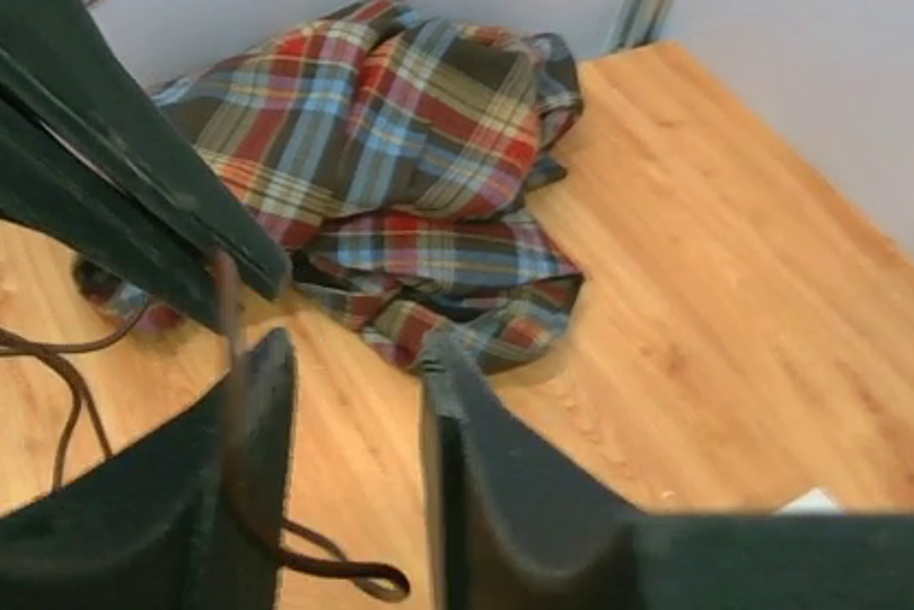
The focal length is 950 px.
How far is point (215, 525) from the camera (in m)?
0.08
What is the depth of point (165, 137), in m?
0.11
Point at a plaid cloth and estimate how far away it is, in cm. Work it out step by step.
Position in the image: (400, 172)
Edge pixels: (334, 11), (490, 371)
Size in the image = √((490 − 334)² + (371 − 11)²) = 392 px
Actual size ≈ 24.4 cm
Depth = focal length × actual size / size in the image = 950 × 24.4 / 392 = 59.1 cm
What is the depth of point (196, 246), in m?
0.12
